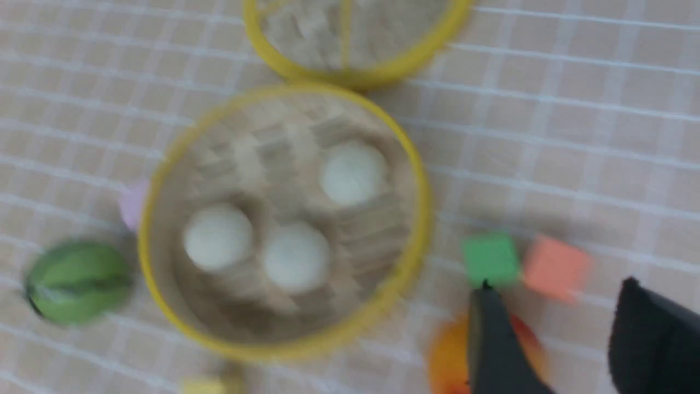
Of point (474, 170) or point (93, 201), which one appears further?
point (93, 201)

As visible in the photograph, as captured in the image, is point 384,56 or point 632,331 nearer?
point 632,331

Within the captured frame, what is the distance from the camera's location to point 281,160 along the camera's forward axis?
42.0 cm

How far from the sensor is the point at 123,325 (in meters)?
0.448

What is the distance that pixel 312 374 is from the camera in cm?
39.0

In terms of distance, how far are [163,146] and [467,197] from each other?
0.300 metres

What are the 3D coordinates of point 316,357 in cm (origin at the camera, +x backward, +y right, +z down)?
(-39.1, -2.7, 12.3)

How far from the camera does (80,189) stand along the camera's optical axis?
50.9cm

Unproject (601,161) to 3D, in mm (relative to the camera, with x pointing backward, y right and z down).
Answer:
(-370, 186, -30)

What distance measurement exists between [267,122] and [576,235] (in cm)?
26.0

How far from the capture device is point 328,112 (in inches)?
15.96

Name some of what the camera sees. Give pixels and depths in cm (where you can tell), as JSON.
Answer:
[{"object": "buns", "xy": [352, 172], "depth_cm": 36.6}, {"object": "basket", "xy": [415, 219]}]

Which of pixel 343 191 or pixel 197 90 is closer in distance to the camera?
pixel 343 191

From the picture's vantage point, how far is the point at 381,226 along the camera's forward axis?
1.228 feet

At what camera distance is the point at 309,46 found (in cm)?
45.8

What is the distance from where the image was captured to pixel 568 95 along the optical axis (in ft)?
1.270

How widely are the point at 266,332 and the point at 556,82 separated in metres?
0.299

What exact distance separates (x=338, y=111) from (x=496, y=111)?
5.00 inches
